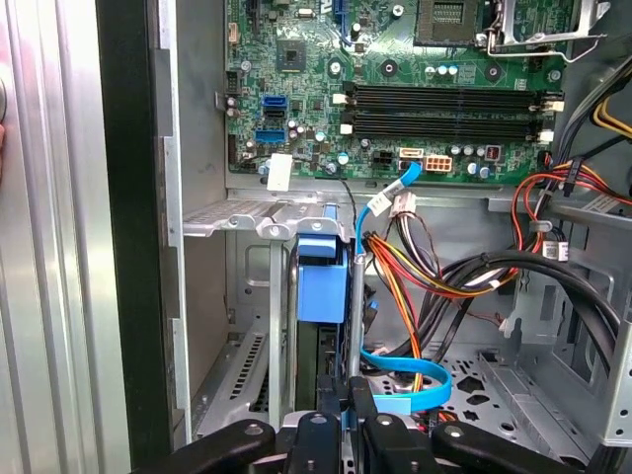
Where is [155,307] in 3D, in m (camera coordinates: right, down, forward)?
(-0.067, 0.027, 0.163)

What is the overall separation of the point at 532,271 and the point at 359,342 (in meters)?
0.15

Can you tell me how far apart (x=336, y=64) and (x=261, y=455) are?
26.3cm

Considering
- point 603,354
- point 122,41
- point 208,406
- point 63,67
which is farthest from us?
point 63,67

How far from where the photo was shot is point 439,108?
0.28 meters

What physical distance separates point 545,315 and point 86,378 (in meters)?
0.40

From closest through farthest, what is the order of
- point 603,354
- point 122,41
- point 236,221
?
point 122,41 → point 236,221 → point 603,354

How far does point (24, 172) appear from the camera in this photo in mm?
332

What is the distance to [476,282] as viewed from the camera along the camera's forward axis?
27.3 cm

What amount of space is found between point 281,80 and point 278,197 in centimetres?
8.9

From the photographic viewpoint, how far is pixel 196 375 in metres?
0.24

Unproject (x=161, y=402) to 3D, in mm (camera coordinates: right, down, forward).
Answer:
(-69, 71, 172)

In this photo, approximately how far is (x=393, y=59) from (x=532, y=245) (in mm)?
173

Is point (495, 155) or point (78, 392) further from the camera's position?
point (78, 392)

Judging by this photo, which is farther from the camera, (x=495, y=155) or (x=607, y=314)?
(x=495, y=155)

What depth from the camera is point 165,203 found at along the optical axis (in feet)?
0.52

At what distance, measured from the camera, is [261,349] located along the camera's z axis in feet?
1.01

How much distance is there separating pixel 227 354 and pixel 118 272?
16.2 centimetres

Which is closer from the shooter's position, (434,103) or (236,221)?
(236,221)

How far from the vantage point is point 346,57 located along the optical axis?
28.7 centimetres

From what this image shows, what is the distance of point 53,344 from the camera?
36.5 cm

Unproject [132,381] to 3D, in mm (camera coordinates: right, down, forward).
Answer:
(-81, 61, 170)

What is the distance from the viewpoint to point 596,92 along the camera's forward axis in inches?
10.75
